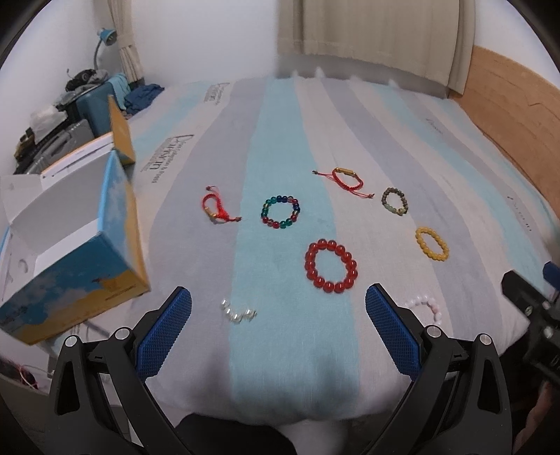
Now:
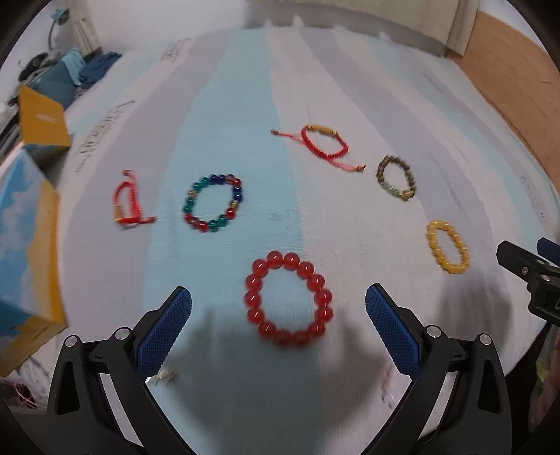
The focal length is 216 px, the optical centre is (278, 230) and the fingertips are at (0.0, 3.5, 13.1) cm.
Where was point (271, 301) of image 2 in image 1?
[321, 266]
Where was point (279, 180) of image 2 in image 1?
[321, 201]
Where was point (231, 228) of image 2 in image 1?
[294, 226]
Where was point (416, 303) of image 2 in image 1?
[408, 275]
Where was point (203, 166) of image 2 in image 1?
[270, 189]
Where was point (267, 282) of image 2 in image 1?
[318, 256]
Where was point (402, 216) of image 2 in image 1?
[398, 224]
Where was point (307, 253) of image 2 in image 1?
[340, 242]
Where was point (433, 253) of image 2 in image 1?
[420, 246]
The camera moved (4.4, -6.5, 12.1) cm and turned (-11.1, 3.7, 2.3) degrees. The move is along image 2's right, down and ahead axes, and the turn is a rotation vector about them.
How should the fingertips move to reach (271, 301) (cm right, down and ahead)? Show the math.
Same point in image 1: (321, 266)
Lens distortion: small
Corrected for the turn = (321, 266) rotated by (11.1, -3.7, -2.3) degrees = (307, 222)
Shift in y = 222 − 301 = -79 px
Pixels from centre = 222 − 230 = -8 px
Depth = (focal length × move down − pixels from centre × move ahead) / shift = (216 × (-6.5) − (-8) × 12.1) / (-79) = (-1404 − (-96.8)) / (-79) = -1307.2 / (-79) = 16.5 cm
Right of the camera ≈ -0.5 cm
Down from the camera ≈ 5.7 cm
Offset = (right, down, depth) − fingertips = (-0.5, 5.7, 16.5) − (0.0, 3.5, 13.1) = (-0.5, 2.2, 3.4) cm
If I closed now, would that point be between the fingertips? no
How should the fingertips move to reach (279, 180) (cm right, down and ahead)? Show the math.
Same point in image 1: (321, 201)
Lens distortion: small
Corrected for the turn = (321, 201) rotated by (11.1, -3.7, -2.3) degrees = (306, 156)
Shift in x = 306 − 279 = 27 px
Pixels from centre = 306 − 278 = 28 px
Depth = (focal length × move right − pixels from centre × move ahead) / shift = (216 × 4.4 − 28 × 12.1) / 27 = (950.4 − 338.8) / 27 = 611.6 / 27 = 22.7 cm
Right of the camera = (x − centre x) × depth / focal length = (279 − 278) × 22.7 / 216 = 0.1 cm
Down from the camera = (y − centre y) × depth / focal length = (180 − 230) × 22.7 / 216 = -5.3 cm
Offset = (right, down, depth) − fingertips = (0.1, -5.3, 22.7) − (0.0, 3.5, 13.1) = (0.1, -8.8, 9.6) cm
If I closed now, would that point be between the fingertips? no
